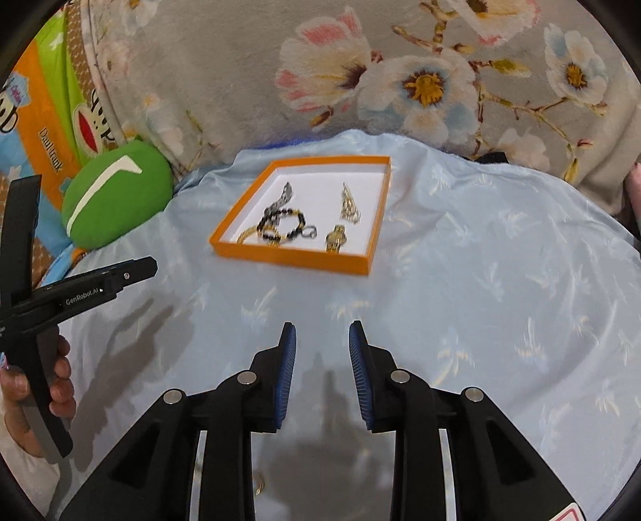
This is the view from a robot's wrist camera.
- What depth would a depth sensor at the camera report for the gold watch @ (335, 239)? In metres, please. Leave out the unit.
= 0.286
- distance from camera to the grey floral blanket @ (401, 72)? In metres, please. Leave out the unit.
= 0.290
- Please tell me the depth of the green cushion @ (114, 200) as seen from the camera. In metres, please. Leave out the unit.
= 0.426
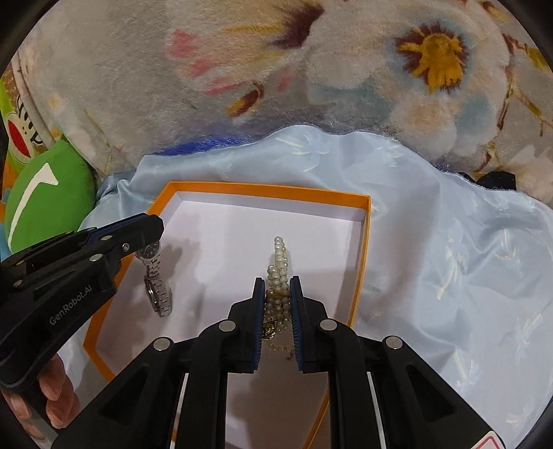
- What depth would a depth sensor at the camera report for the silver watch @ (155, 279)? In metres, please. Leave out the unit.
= 0.146
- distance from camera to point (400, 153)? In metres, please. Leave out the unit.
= 0.156
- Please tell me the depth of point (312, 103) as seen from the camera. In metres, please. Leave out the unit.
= 0.186
